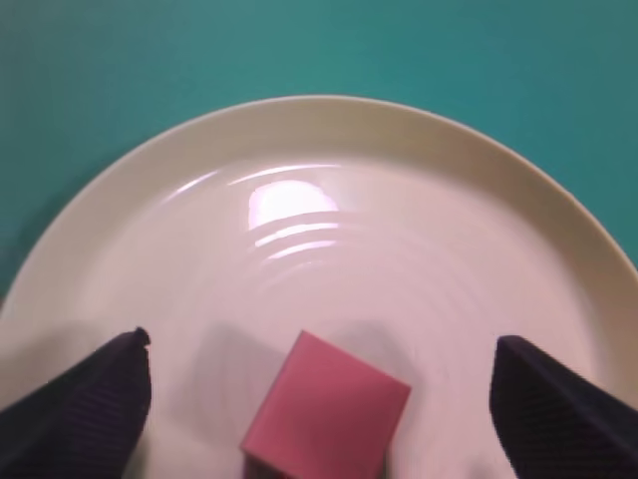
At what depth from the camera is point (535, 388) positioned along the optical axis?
3.83 inches

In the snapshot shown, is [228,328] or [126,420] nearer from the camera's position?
[126,420]

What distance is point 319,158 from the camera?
0.204 meters

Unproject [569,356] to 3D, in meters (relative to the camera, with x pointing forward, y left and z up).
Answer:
(0.169, -0.085, -0.046)

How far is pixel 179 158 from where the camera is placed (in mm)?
187

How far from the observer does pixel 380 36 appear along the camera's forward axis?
0.254 m

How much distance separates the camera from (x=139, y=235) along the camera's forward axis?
0.182 m

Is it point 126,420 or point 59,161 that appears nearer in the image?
point 126,420

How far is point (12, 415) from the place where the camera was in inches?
3.00

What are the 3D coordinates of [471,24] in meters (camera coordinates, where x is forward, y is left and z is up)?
(0.267, -0.081, 0.107)

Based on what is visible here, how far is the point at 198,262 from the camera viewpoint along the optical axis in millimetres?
178

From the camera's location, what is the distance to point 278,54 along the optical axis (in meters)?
0.240

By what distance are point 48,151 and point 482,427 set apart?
0.191 m

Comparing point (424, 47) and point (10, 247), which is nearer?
point (10, 247)

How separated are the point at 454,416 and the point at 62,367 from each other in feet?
0.405

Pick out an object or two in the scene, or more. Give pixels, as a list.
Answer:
- cube block [326,405]

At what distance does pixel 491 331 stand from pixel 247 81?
0.495 feet
